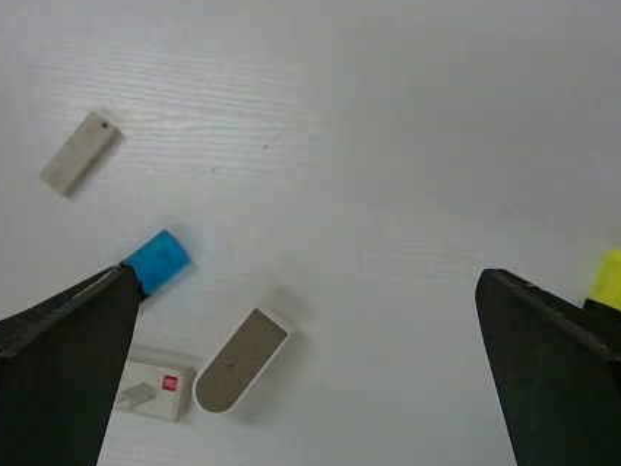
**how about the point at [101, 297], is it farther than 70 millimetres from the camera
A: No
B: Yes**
B: Yes

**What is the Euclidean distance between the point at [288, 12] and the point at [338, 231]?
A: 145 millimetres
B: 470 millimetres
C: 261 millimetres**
A: 145 millimetres

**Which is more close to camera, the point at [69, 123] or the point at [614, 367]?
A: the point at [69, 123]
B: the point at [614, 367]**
B: the point at [614, 367]

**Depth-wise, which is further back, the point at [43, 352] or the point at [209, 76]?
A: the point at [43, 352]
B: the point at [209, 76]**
B: the point at [209, 76]

